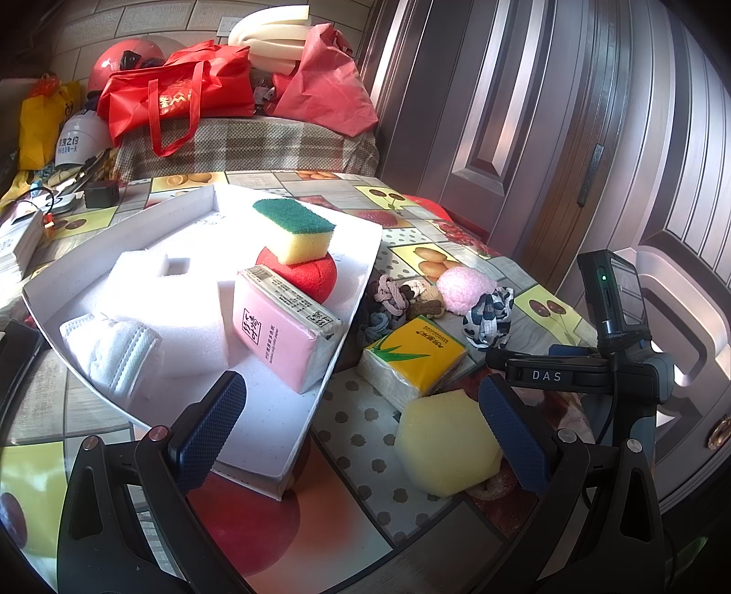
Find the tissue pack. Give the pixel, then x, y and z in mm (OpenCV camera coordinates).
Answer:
(413, 360), at (34, 40, 180)

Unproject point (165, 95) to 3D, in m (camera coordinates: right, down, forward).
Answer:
(-0.442, -0.462, 0.391)

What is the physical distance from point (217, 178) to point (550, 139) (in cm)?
78.3

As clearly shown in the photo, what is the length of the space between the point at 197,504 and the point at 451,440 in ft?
0.457

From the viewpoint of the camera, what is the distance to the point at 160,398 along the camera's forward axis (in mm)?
131

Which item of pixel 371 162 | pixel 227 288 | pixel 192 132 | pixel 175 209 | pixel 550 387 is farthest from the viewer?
pixel 371 162

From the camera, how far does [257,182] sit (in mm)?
499

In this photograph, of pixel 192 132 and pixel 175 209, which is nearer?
pixel 175 209

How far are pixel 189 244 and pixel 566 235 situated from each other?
651 mm

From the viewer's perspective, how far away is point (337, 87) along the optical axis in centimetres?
58.9

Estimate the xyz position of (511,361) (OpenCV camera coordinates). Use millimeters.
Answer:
(106, 44, 176)

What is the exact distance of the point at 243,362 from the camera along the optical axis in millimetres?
173

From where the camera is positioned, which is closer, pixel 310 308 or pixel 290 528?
pixel 290 528

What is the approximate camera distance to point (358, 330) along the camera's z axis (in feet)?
0.710

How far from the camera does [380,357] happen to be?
17.7 centimetres

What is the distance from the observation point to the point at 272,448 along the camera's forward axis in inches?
5.26

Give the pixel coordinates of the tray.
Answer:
(113, 257)

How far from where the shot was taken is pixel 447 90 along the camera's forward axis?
72.6cm

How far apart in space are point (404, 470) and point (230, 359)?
132mm
